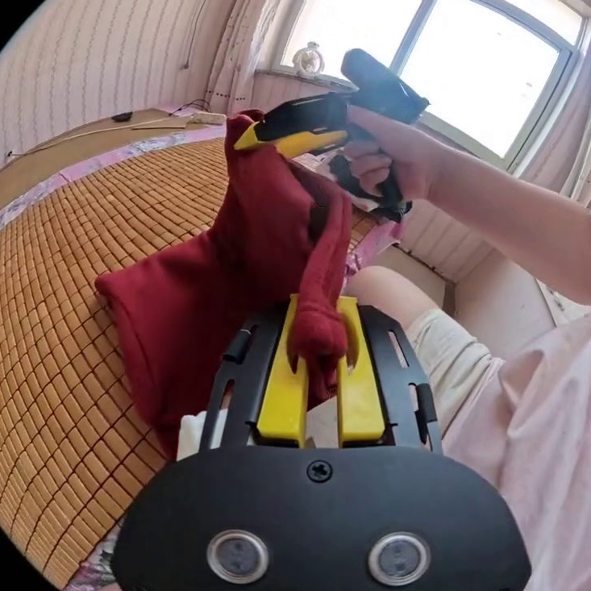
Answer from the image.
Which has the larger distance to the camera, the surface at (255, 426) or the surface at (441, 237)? The surface at (441, 237)
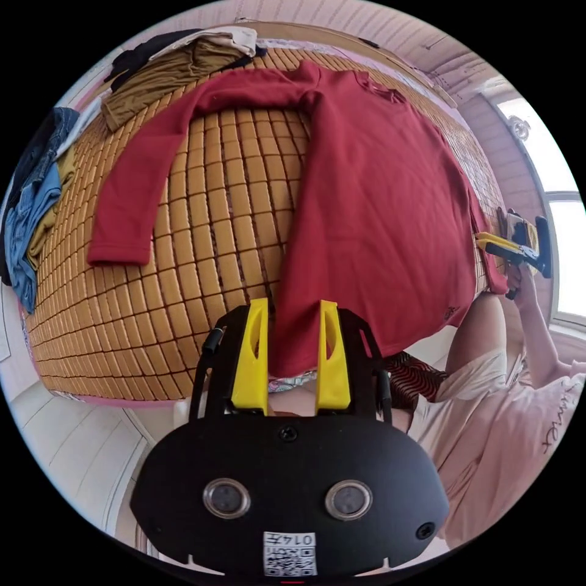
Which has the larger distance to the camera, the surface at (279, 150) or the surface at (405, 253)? The surface at (405, 253)
